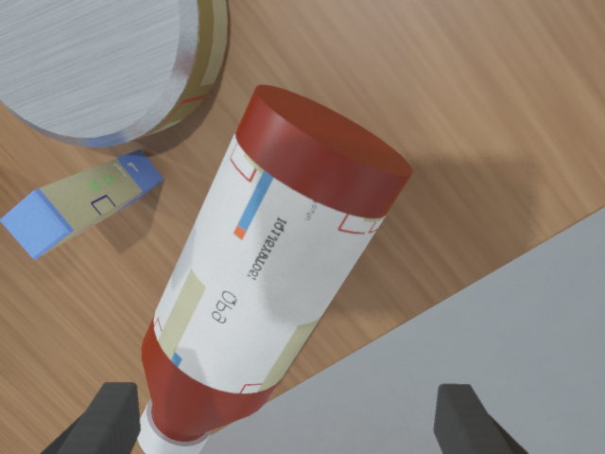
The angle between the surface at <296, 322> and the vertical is 47 degrees.
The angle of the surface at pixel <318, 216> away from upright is 73 degrees.
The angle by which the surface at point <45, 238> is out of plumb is 90 degrees.
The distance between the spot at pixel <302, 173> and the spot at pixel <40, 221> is 79 mm.
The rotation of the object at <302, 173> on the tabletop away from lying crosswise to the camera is 63 degrees.
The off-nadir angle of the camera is 23 degrees.
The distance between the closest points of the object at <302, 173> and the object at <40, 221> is 26 mm.
